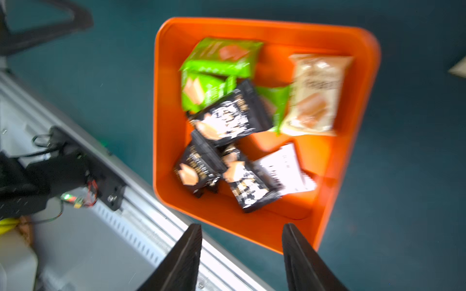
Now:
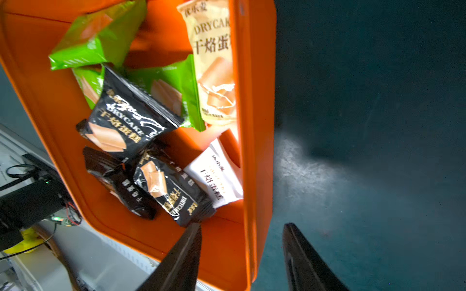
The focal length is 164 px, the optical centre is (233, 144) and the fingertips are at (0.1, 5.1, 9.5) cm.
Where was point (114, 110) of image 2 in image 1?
[233, 109]
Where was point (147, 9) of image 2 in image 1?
[263, 49]
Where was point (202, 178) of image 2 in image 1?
[268, 171]
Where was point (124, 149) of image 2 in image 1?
[221, 138]
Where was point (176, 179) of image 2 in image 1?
[251, 169]
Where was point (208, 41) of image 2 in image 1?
[313, 81]
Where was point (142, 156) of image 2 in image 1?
[226, 147]
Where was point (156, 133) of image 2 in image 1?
[252, 131]
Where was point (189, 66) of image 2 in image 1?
[287, 92]
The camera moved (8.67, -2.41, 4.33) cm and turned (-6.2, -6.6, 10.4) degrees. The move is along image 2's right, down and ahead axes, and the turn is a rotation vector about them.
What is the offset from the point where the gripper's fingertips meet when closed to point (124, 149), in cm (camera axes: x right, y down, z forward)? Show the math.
Match in image 1: (221, 138)
Lens distortion: small
With the camera's turn undone = (221, 138) rotated by (6.2, 6.6, -10.4) degrees = (237, 121)
Shift in x = 237 - 124 = 113 px
Pixels from centre = 237 - 233 = 4 px
Depth = (focal length * move right - pixels from centre * move ahead) / shift = (164 * 8.67 - 4 * 4.33) / 113 = (1421.88 - 17.32) / 113 = 1404.56 / 113 = 12.4 cm
Right of the camera = (x - centre x) * depth / focal length = (124 - 233) * 12.4 / 164 = -8.2 cm
Down from the camera = (y - centre y) * depth / focal length = (149 - 144) * 12.4 / 164 = 0.4 cm
Offset = (right, down, depth) - fingertips = (-8.2, 0.4, 12.4) - (0.1, 5.1, 9.5) = (-8.3, -4.7, 2.9) cm
If I closed now, would that point be between the fingertips? no
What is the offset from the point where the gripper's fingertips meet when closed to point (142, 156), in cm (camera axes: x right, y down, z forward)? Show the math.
Match in image 1: (226, 147)
Lens distortion: small
With the camera's turn undone = (226, 147) rotated by (6.2, 6.6, -10.4) degrees = (244, 129)
Shift in x = 244 - 142 = 102 px
Pixels from centre = 244 - 233 = 11 px
Depth = (focal length * move right - pixels from centre * move ahead) / shift = (164 * 8.67 - 11 * 4.33) / 102 = (1421.88 - 47.63) / 102 = 1374.25 / 102 = 13.5 cm
Right of the camera = (x - centre x) * depth / focal length = (142 - 233) * 13.5 / 164 = -7.5 cm
Down from the camera = (y - centre y) * depth / focal length = (156 - 144) * 13.5 / 164 = 1.0 cm
Offset = (right, down, depth) - fingertips = (-7.5, 1.0, 13.5) - (0.1, 5.1, 9.5) = (-7.6, -4.1, 4.0) cm
If I closed now, would that point be between the fingertips? no
